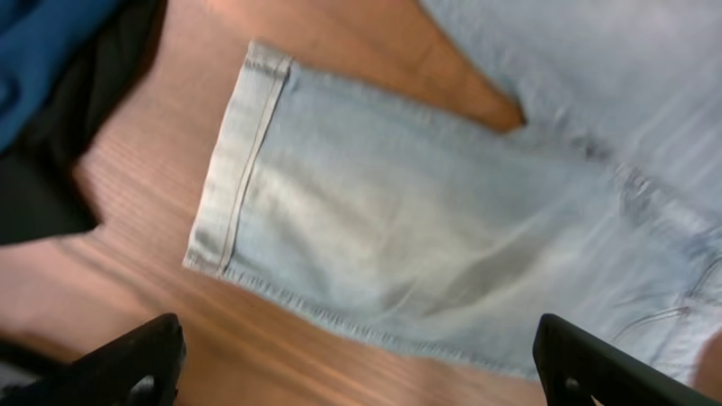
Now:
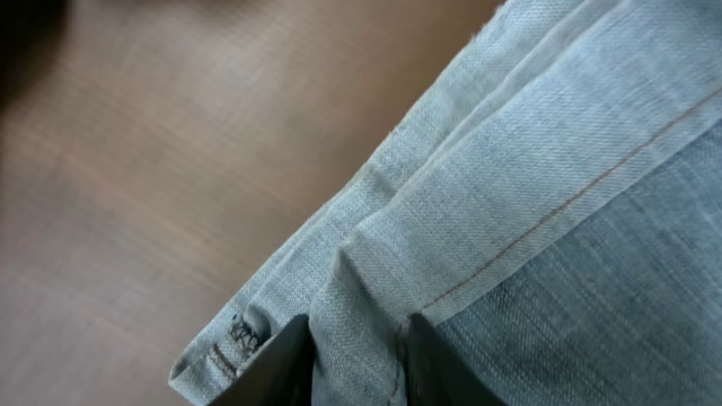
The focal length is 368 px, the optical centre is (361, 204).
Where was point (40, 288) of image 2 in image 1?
[192, 43]
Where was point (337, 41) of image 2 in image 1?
out of view
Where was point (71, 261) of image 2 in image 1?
[206, 32]
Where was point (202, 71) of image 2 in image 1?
out of view
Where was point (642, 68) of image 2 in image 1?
out of view
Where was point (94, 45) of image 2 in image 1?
out of view
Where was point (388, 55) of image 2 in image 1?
out of view
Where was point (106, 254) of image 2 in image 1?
[221, 31]
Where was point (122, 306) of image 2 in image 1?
[227, 53]
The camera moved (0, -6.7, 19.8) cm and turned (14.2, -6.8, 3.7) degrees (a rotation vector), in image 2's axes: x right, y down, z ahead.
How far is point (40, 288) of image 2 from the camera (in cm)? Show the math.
Match in image 1: (192, 43)
Lens distortion: small
Without the rotation = (192, 43) rotated by (-14.2, 6.8, -3.7) degrees = (246, 156)
Disparity in x = 246 - 40 = 206 px
Pixels from centre = 246 - 361 = -115 px
Depth = (focal length × move right - pixels from centre × move ahead) / disparity = (368 × 0 - (-115) × 19.8) / 206 = (0 - (-2277)) / 206 = 2277 / 206 = 11.1 cm
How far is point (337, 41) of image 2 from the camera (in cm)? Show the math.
Match in image 1: out of view, so can't triangulate
Depth ≈ 10.3 cm
